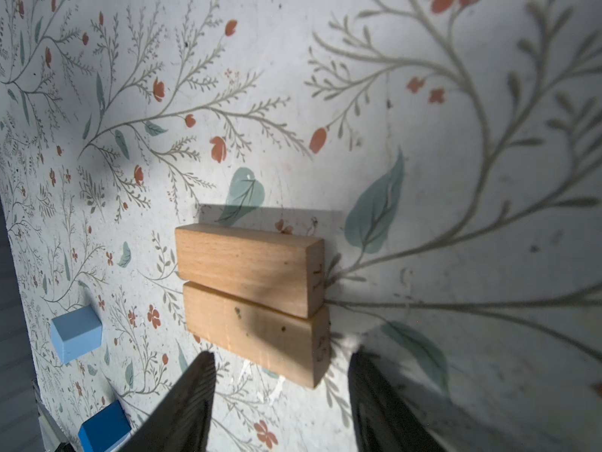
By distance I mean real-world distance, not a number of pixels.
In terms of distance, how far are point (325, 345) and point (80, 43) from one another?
25.0 cm

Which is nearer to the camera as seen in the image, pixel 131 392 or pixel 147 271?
pixel 147 271

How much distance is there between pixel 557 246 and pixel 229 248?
10.0cm

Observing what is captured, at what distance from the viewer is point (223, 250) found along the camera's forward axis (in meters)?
0.107

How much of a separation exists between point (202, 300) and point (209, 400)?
0.044m

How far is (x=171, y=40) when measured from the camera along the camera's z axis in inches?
4.83

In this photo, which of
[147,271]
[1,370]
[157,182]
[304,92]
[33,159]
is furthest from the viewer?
[1,370]

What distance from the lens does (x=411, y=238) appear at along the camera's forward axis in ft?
0.270

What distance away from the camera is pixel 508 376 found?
0.248 feet

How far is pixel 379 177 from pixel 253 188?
0.178 ft

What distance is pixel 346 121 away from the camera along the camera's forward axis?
86 mm

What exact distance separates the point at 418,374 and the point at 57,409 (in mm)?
578

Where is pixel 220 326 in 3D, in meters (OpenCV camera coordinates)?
(-0.038, 0.043, 0.116)

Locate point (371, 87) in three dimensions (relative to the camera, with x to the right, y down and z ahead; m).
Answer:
(0.022, -0.041, 0.081)

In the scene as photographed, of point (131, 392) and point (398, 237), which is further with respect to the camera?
point (131, 392)

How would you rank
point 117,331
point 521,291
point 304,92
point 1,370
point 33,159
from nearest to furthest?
1. point 521,291
2. point 304,92
3. point 117,331
4. point 33,159
5. point 1,370

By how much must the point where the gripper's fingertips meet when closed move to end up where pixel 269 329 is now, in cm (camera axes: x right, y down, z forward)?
(-0.5, -1.0, 0.6)

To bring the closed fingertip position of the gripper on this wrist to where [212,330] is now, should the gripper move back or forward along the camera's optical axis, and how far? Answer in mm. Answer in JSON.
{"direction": "forward", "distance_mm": 24}

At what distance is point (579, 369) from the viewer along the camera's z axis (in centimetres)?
6.8

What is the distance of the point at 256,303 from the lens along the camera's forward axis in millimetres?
105

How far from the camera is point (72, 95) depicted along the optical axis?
19.0cm

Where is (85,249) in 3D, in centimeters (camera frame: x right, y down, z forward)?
(-20.4, 2.0, 22.5)

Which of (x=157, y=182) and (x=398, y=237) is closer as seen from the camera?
(x=398, y=237)

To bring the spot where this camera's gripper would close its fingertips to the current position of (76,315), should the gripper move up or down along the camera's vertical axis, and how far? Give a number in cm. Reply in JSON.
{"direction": "down", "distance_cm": 3.1}

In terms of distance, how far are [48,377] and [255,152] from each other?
550 millimetres

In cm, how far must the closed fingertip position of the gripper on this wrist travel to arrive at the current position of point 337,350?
2.4

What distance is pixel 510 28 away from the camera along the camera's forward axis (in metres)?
0.063
